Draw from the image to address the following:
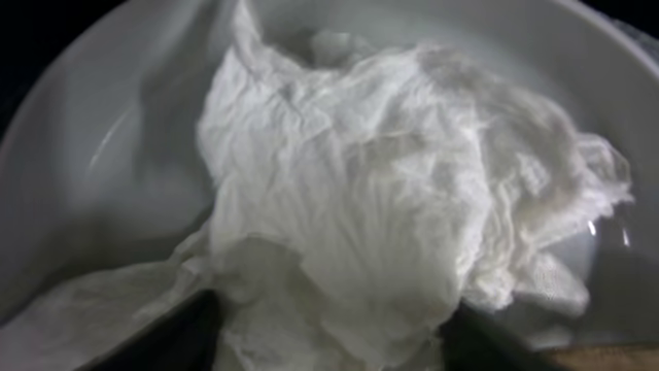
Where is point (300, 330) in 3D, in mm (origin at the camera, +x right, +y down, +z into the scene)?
(-8, 42, 97)

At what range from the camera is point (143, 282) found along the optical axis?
0.343 feet

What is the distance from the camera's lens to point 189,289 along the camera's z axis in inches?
3.99

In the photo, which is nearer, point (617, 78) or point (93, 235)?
point (617, 78)

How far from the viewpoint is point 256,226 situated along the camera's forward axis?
0.321 ft

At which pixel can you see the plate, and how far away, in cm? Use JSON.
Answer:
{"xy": [93, 144], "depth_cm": 9.4}

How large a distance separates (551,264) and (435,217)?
0.132ft

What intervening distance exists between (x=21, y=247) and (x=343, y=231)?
106mm

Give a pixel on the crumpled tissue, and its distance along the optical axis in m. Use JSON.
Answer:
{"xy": [372, 196], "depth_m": 0.096}

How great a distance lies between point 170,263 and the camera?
0.342 ft

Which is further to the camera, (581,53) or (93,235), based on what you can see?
(93,235)

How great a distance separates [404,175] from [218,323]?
0.221ft

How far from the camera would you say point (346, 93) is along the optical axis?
98mm

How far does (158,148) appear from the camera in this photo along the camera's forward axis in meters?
0.093

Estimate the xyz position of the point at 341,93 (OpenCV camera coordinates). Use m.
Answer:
(0.004, -0.027, 0.097)

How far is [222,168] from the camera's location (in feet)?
0.314

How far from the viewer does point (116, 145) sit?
93 millimetres

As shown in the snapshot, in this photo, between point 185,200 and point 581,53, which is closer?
point 581,53
